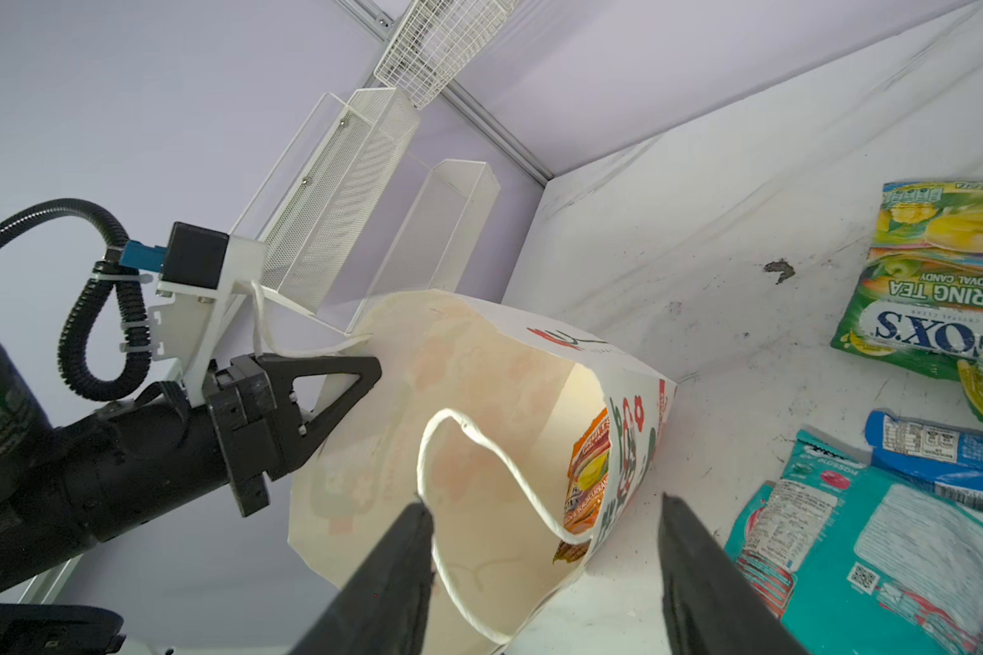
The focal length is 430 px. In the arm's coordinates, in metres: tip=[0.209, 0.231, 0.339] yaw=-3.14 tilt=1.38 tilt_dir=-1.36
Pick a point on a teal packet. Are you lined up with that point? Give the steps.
Teal packet: pixel (891, 553)
Going straight down, the gripper lands at: (908, 654)
Error right in the picture ≈ 0.013 m (as if seen from straight overhead; perspective puts the point's pixel left of the landing spot)
Error up in the picture ≈ 0.042 m
Picture right, in the arm's axes = (cos(yaw), sin(yaw)) = (cos(-3.14), sin(-3.14)) = (-1.000, -0.002)
Picture up, in the arm's axes = (-sin(yaw), cos(yaw)) = (0.002, -1.000)
Move = error right × picture right + error up × picture up = 0.013 × (-1.000, -0.002) + 0.042 × (0.002, -1.000) = (-0.013, -0.042) m
New position = tip + move = (0.209, 0.231) + (-0.013, -0.042) = (0.196, 0.189) m
Distance to move = √((-0.013)² + (-0.042)²) = 0.044 m
Lined up (within 0.02 m)? 0.044 ≥ 0.02, so no
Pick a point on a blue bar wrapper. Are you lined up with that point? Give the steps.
Blue bar wrapper: pixel (964, 468)
Going straight down, the gripper lands at: (908, 654)
Error right in the picture ≈ 0.067 m
Error up in the picture ≈ 0.083 m
Picture right, in the arm's axes = (cos(yaw), sin(yaw)) = (cos(-3.14), sin(-3.14)) = (-1.000, -0.002)
Picture up, in the arm's axes = (-sin(yaw), cos(yaw)) = (0.002, -1.000)
Move = error right × picture right + error up × picture up = 0.067 × (-1.000, -0.002) + 0.083 × (0.002, -1.000) = (-0.067, -0.083) m
New position = tip + move = (0.209, 0.231) + (-0.067, -0.083) = (0.142, 0.148) m
Distance to move = √((-0.067)² + (-0.083)²) = 0.107 m
Lined up (within 0.02 m)? 0.107 ≥ 0.02, so no
